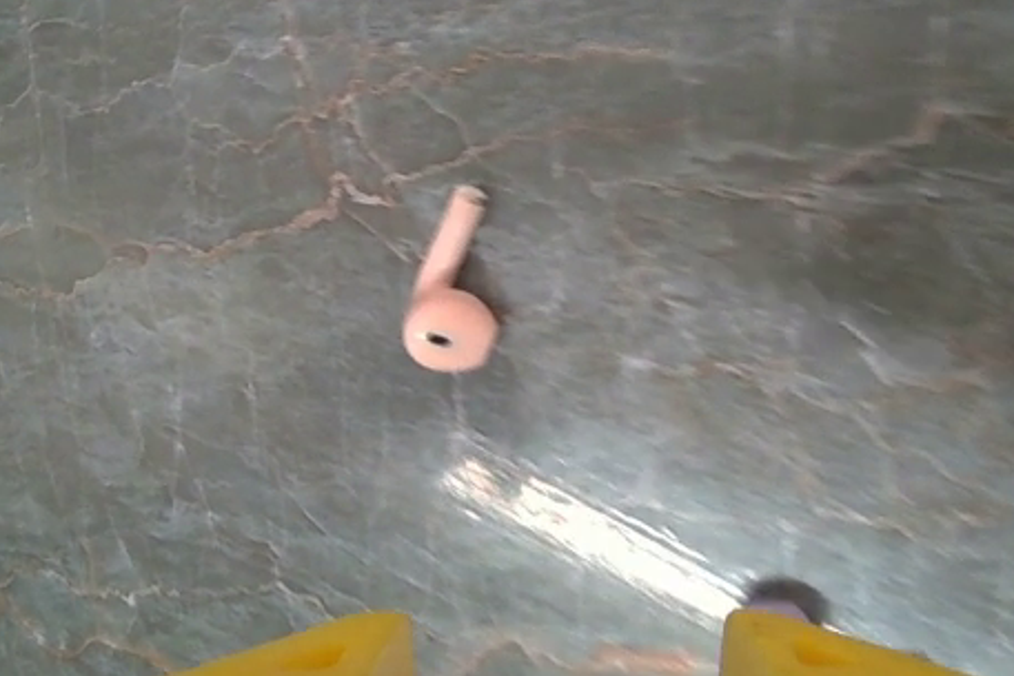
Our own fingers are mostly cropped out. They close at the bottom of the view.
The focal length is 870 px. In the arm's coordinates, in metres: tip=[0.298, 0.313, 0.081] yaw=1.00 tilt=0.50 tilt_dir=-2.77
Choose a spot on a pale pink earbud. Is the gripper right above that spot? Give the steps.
Pale pink earbud: at (449, 331)
Going straight down, the gripper lands at: (712, 472)
Gap right in the image: about -0.045 m
Gap up in the image: about 0.024 m
Image right, in the arm's axes = (cos(yaw), sin(yaw)) = (cos(1.00), sin(1.00)) = (0.540, 0.841)
Image up, in the arm's axes = (-sin(yaw), cos(yaw)) = (-0.841, 0.540)
Move = gap right * image right + gap up * image up = -0.045 * (0.540, 0.841) + 0.024 * (-0.841, 0.540) = (-0.044, -0.025) m
New position = tip + move = (0.298, 0.313) + (-0.044, -0.025) = (0.254, 0.288) m
Distance to move = sqrt((-0.044)^2 + (-0.025)^2) = 0.051 m
Lined up (within 0.02 m)? 0.051 >= 0.02, so no
